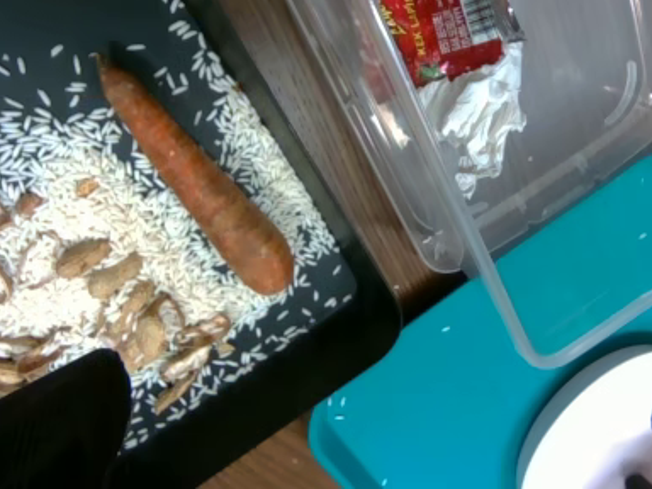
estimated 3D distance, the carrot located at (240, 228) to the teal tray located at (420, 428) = 20.6 centimetres
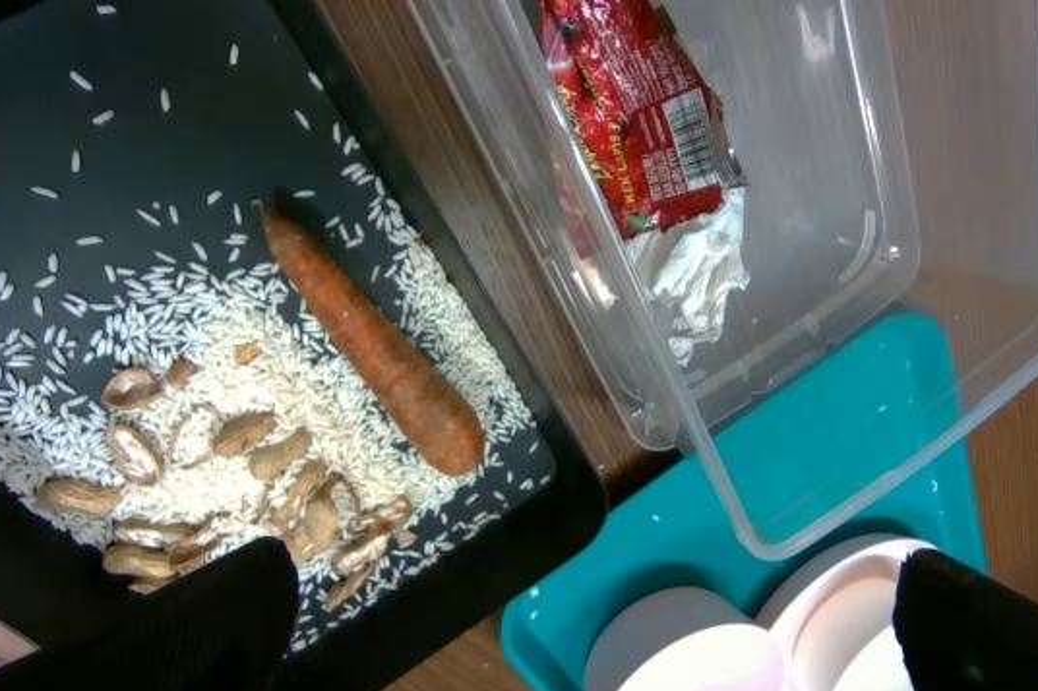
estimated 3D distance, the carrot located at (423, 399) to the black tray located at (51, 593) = 15.0 centimetres
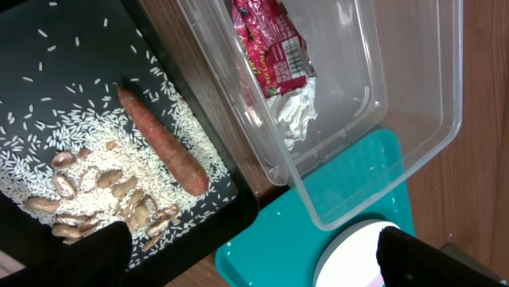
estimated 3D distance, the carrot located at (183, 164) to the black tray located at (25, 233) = 14.9 centimetres
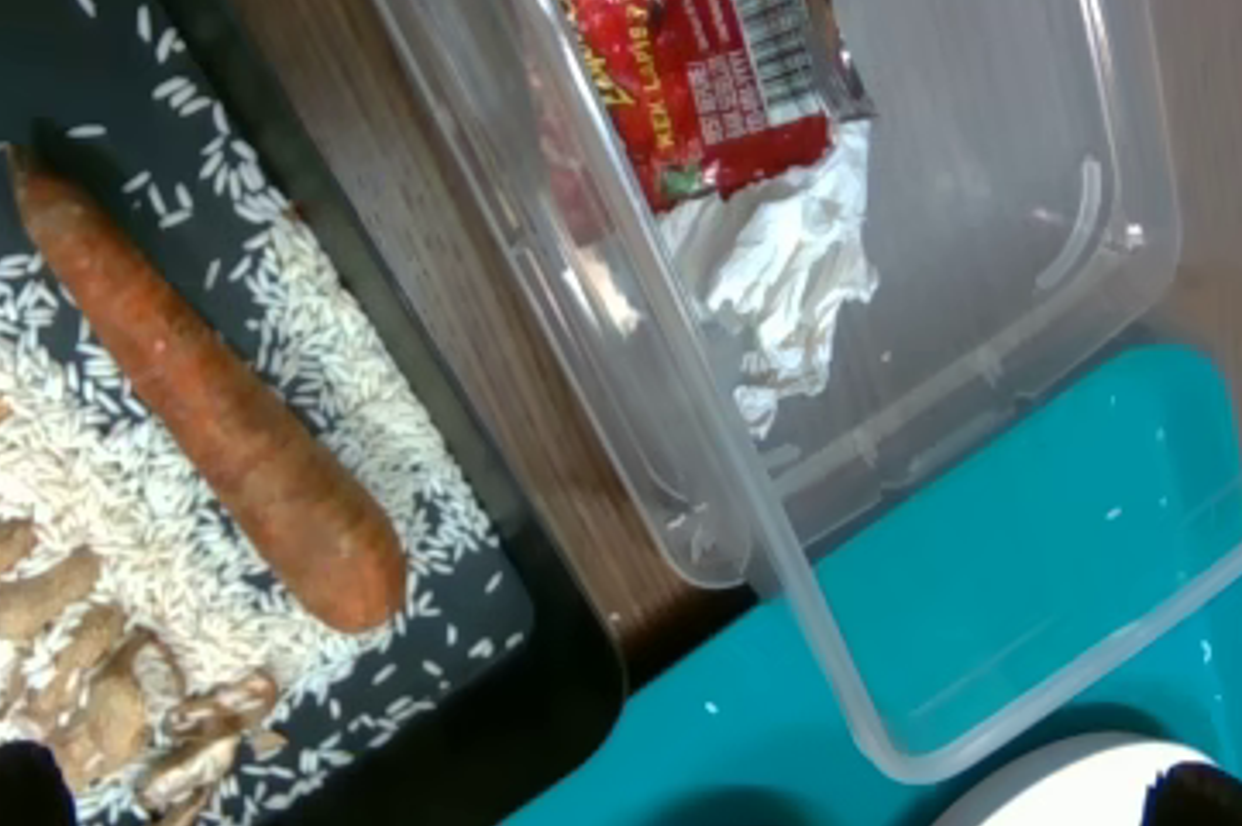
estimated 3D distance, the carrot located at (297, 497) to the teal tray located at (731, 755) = 17.9 centimetres
